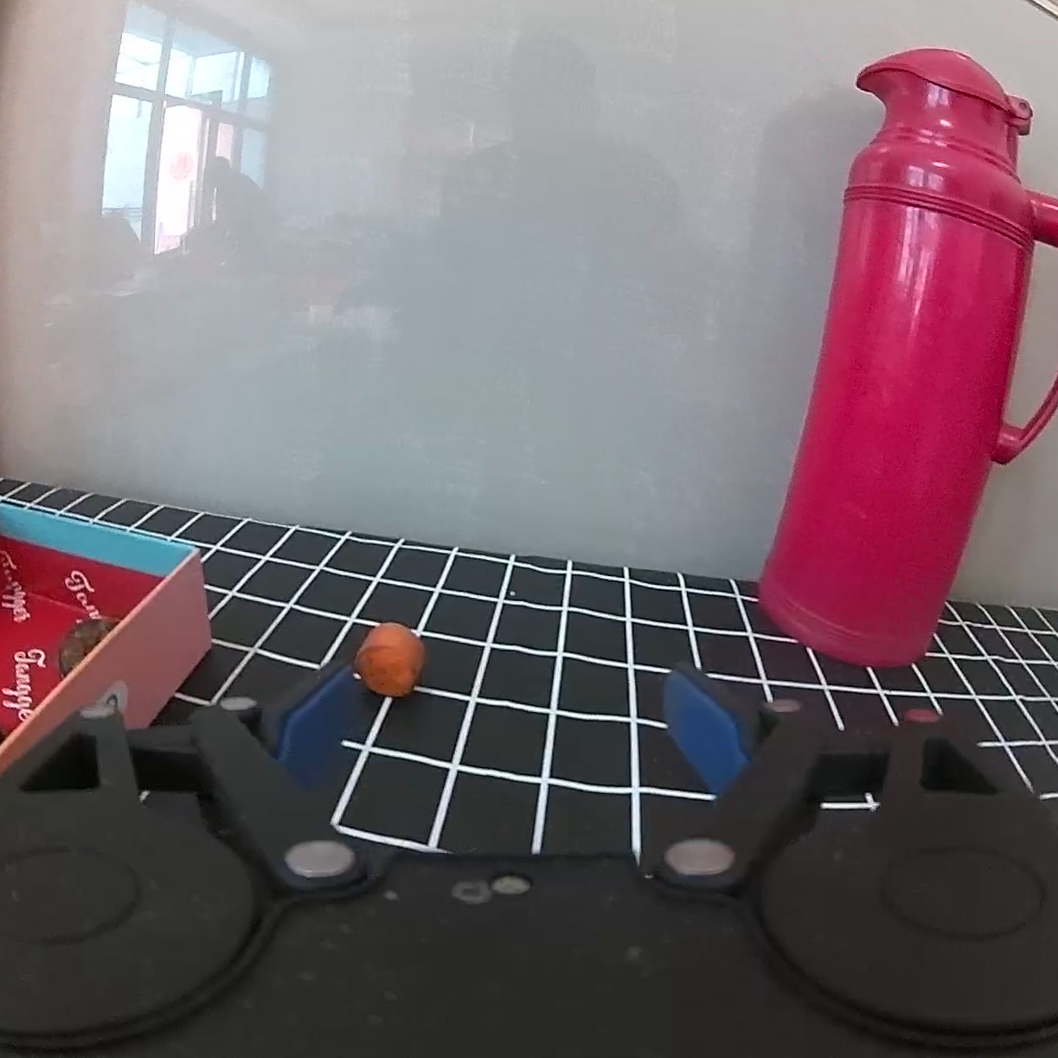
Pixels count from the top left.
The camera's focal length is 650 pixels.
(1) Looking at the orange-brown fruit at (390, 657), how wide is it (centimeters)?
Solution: 3.0 centimeters
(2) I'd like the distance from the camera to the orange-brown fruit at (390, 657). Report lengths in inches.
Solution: 11.3 inches
